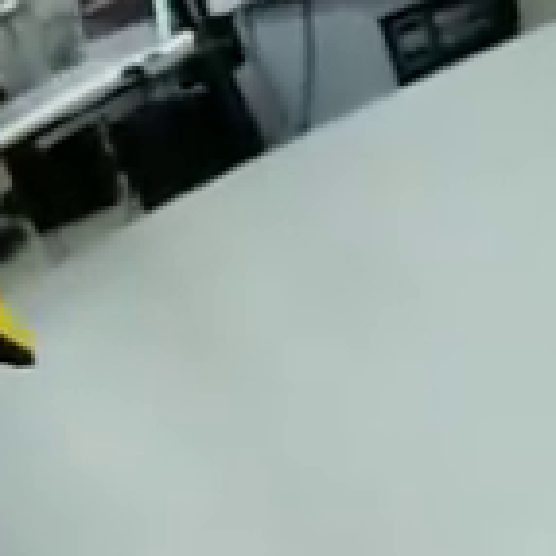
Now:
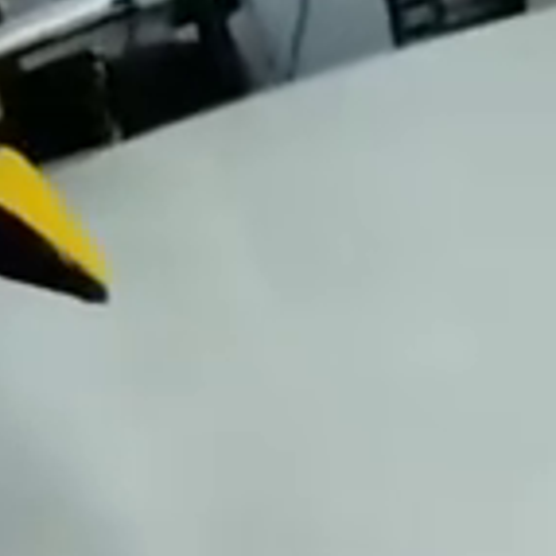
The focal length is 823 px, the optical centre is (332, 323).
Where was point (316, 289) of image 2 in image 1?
[365, 346]
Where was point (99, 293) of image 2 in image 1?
moved
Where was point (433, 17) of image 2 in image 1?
[429, 40]
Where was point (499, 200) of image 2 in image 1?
[528, 234]
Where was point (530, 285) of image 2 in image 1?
out of view
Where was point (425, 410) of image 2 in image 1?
[488, 457]
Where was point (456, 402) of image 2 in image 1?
[517, 446]
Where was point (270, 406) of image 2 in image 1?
[338, 470]
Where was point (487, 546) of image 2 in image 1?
out of view
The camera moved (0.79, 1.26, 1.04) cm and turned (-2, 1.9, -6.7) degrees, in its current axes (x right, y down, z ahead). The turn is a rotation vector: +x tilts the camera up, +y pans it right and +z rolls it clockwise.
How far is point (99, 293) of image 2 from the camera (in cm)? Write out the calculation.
Same point in image 1: it moved, so can't triangulate
Estimated depth ≈ 20.0 cm
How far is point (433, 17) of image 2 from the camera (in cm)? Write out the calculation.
Same point in image 1: (429, 40)
Lens distortion: too large to triangulate
Estimated depth ≈ 206.3 cm
